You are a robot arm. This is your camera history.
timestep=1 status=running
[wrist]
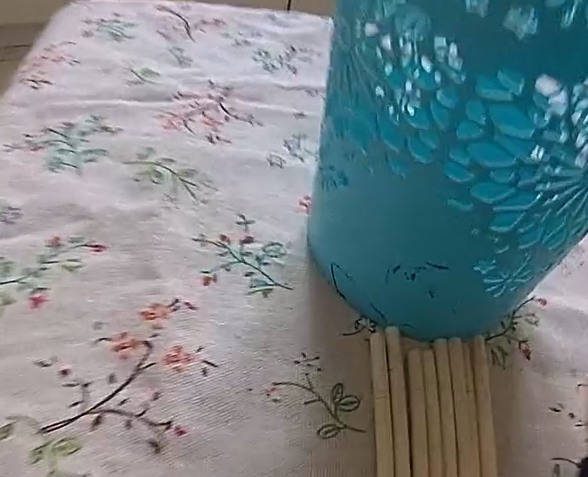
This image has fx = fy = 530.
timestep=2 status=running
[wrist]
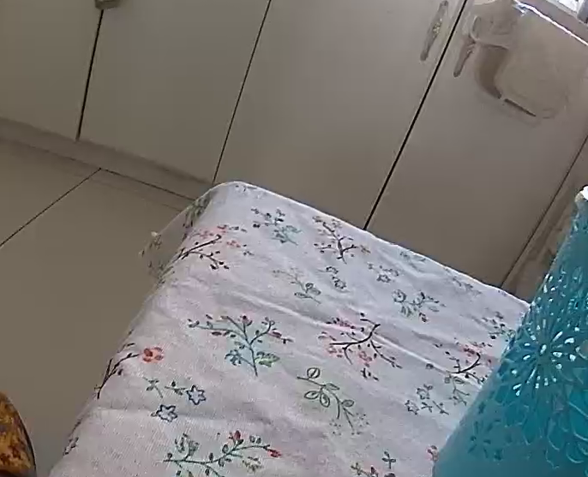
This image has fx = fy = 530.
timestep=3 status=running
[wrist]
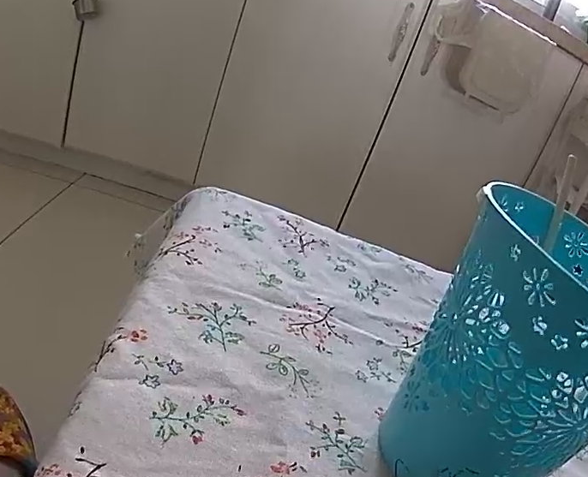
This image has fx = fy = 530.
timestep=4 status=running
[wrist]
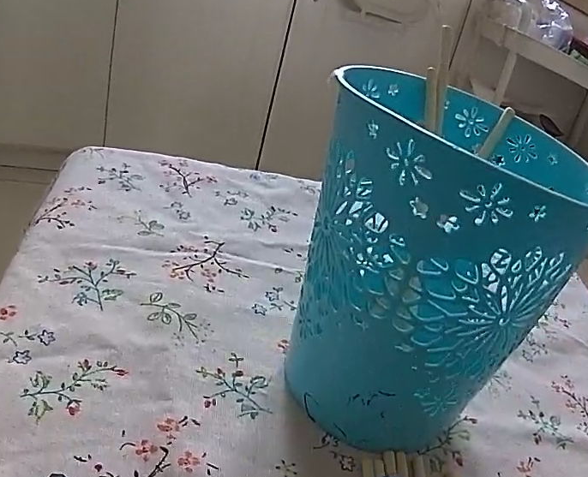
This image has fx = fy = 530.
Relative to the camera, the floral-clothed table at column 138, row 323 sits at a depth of 0.279 metres.
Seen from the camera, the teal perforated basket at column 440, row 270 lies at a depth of 0.187 metres.
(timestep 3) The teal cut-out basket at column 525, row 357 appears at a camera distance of 0.212 metres.
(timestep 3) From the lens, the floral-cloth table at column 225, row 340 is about 0.323 metres away.
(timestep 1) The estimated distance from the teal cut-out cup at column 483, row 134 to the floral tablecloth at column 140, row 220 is 0.142 metres.
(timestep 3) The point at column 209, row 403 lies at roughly 0.274 metres from the camera.
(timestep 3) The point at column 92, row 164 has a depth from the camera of 1.314 metres.
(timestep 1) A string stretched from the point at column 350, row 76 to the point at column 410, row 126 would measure 0.028 metres.
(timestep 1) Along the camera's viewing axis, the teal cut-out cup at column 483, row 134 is 0.132 metres out.
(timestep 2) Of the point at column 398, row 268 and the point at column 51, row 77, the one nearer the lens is the point at column 398, row 268.
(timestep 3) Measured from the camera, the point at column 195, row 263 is 0.378 metres away.
